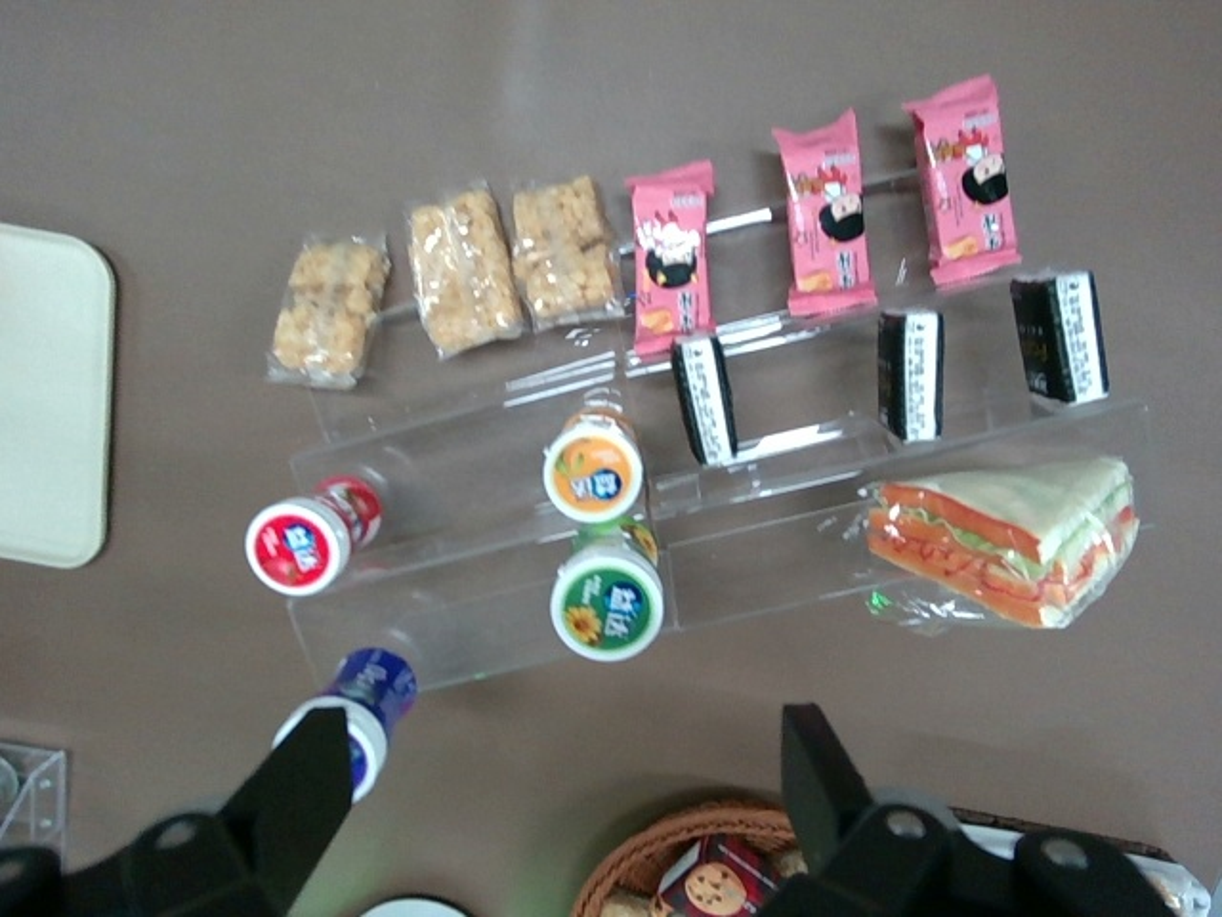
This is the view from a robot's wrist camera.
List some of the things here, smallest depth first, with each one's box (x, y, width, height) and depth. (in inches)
1. wrapped sandwich: [867, 457, 271, 170], 12.7 in
2. black and white package: [1010, 271, 99, 134], 16.2 in
3. black and white package: [878, 309, 67, 132], 16.3 in
4. black and white package: [670, 332, 67, 134], 16.5 in
5. pink snack package: [903, 75, 119, 212], 18.3 in
6. pink snack package: [773, 109, 103, 208], 18.4 in
7. pink snack package: [626, 160, 88, 195], 18.8 in
8. cookie package: [512, 176, 112, 155], 20.0 in
9. cookie package: [407, 183, 118, 176], 20.4 in
10. cookie package: [267, 235, 124, 155], 20.6 in
11. white tray: [0, 224, 115, 343], 22.2 in
12. cookie package: [655, 835, 126, 82], 22.4 in
13. clear plastic container: [290, 397, 863, 293], 23.0 in
14. clear acrylic display stand: [288, 193, 861, 497], 23.7 in
15. brown wicker basket: [571, 800, 225, 117], 23.9 in

